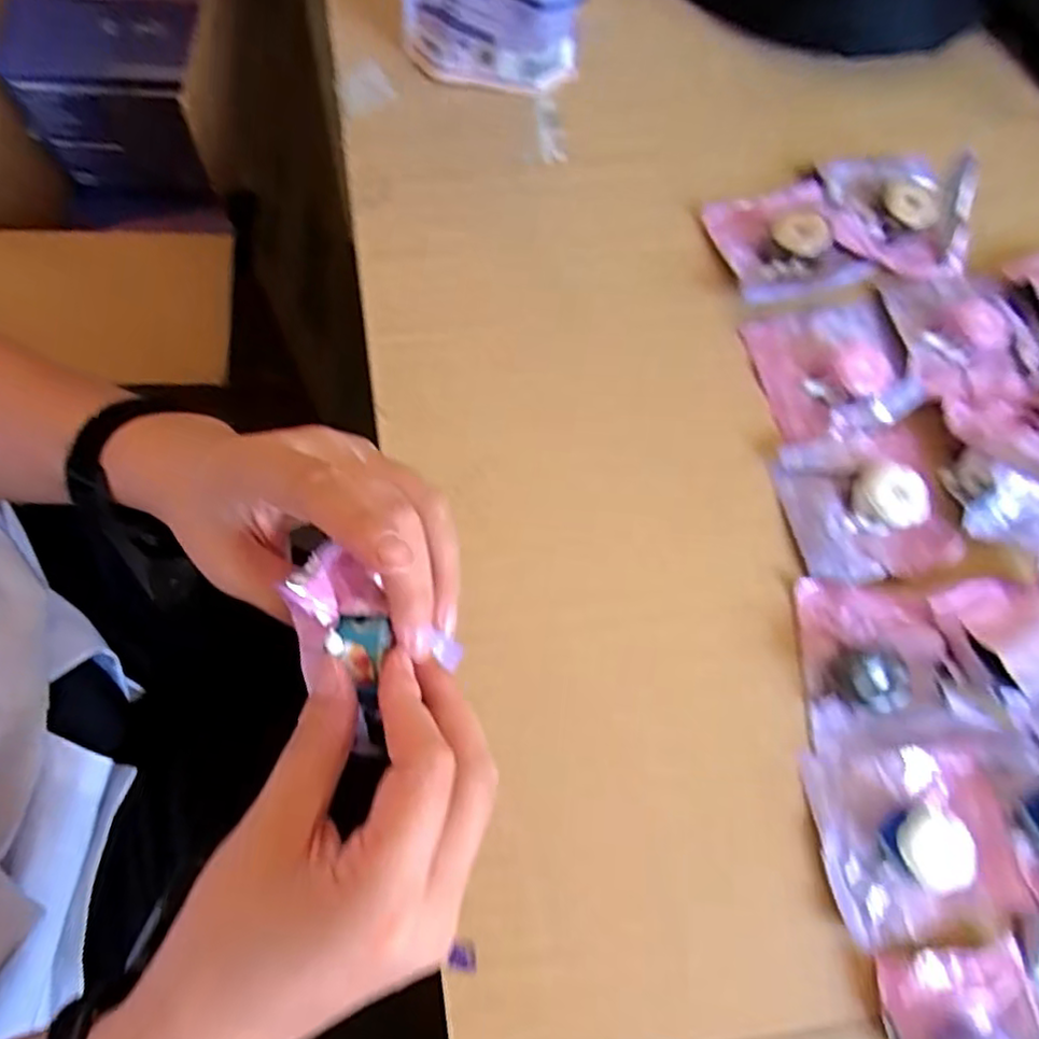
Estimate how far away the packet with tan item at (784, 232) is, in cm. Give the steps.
Edge pixels: (700, 212), (870, 268)
Real size ≈ 10.9 cm
Size in the image = √((870 - 700)² + (268 - 212)²) = 179 px
Focal length ≈ 700 px
Distance = focal length · real size / size in the image = 700 · 10.9 / 179 = 42.6 cm
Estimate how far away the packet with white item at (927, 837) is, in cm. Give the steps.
Edge pixels: (886, 750), (935, 940)
Real size ≈ 9.6 cm
Size in the image = √((935 - 886)² + (940 - 750)²) = 196 px
Distance = focal length · real size / size in the image = 700 · 9.6 / 196 = 34.3 cm
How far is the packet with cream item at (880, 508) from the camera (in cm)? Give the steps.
Edge pixels: (787, 530), (941, 492)
Real size ≈ 8.8 cm
Size in the image = √((941 - 787)² + (530 - 492)²) = 159 px
Distance = focal length · real size / size in the image = 700 · 8.8 / 159 = 38.7 cm
